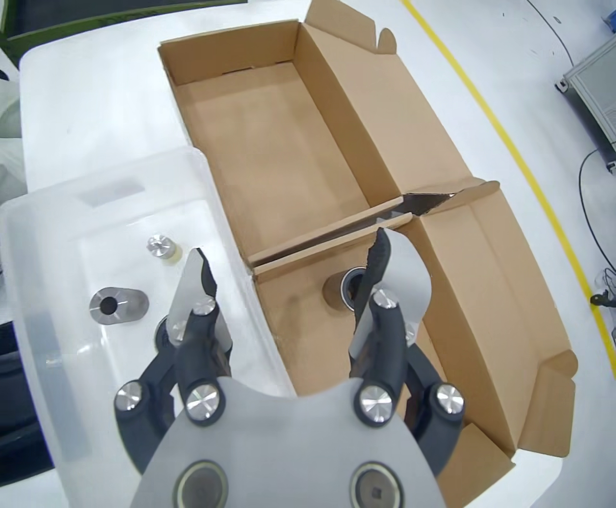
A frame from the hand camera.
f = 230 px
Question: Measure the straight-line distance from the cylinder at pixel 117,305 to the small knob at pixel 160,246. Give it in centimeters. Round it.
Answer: About 8 cm.

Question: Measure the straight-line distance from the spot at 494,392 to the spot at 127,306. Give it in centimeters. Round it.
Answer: About 42 cm.

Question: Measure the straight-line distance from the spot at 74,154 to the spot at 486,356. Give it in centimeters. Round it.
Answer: About 60 cm.

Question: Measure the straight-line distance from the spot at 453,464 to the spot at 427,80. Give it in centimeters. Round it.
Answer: About 179 cm.

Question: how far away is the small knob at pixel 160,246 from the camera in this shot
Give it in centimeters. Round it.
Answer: About 25 cm.

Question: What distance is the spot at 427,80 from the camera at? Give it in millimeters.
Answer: About 1362 mm.

